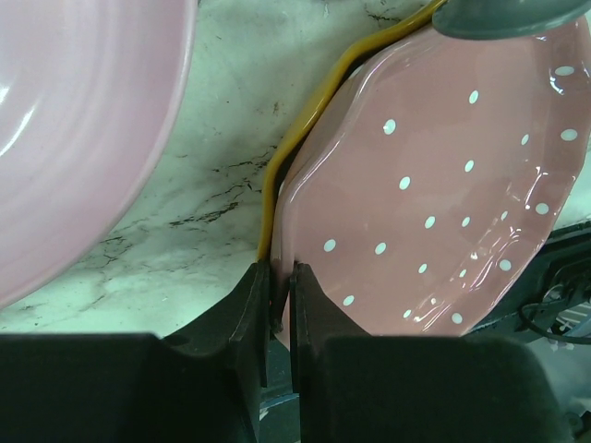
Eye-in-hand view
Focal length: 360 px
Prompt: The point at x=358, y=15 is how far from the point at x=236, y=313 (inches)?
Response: approximately 4.9 inches

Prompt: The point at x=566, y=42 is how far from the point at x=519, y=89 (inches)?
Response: approximately 0.9 inches

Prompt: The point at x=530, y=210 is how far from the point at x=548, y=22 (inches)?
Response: approximately 7.3 inches

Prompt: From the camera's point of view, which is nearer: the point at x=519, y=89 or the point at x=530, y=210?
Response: the point at x=519, y=89

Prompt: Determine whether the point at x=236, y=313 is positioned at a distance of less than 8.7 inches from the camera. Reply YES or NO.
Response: YES

